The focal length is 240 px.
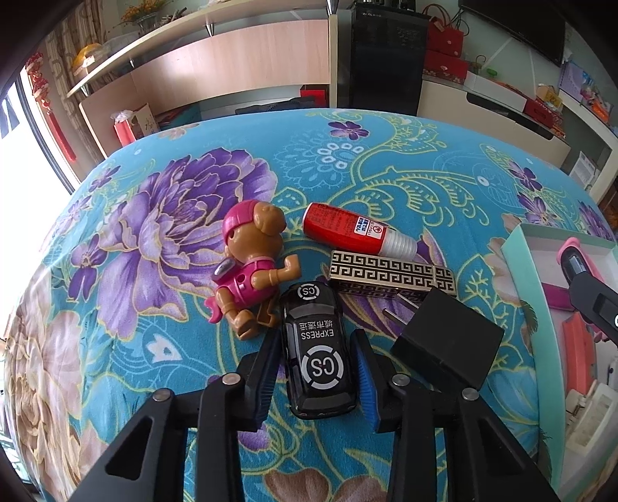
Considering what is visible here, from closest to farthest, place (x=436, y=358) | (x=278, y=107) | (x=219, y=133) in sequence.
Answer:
(x=436, y=358)
(x=219, y=133)
(x=278, y=107)

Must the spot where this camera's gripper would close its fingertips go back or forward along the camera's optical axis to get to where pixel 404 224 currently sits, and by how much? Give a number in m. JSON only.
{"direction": "forward", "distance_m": 0.036}

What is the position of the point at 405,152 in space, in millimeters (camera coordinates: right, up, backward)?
(94, 123, -208)

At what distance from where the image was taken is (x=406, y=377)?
0.250 feet

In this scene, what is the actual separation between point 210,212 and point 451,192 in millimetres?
213

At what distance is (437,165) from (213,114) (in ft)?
5.369

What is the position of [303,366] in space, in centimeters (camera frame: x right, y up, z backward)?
(-0.4, -4.1, -9.7)

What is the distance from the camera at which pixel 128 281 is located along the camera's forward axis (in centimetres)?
14.6

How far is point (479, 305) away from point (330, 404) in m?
0.117

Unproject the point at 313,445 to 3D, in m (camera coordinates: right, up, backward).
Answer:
(0.000, -0.085, -0.095)

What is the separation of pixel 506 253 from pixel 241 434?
220 millimetres

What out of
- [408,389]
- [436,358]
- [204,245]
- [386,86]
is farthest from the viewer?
[386,86]

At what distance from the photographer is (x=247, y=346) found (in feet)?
0.403

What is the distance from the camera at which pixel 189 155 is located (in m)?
0.231

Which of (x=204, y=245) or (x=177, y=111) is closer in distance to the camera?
(x=204, y=245)

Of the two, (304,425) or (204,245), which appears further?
(204,245)

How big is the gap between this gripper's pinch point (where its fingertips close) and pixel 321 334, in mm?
27

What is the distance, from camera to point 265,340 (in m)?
0.105

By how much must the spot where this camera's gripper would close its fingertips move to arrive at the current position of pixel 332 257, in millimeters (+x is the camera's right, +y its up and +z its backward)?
(11, 43, -8)

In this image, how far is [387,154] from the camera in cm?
20.5

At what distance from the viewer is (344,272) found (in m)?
0.133

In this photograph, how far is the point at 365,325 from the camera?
130 millimetres

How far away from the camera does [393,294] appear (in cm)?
13.4

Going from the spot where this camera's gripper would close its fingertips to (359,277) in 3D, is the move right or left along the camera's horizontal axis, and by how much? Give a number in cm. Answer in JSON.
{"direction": "right", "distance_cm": 2.6}

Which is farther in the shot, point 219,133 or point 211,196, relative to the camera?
point 219,133

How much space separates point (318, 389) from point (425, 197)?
0.171m

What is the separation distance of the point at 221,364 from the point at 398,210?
163 millimetres
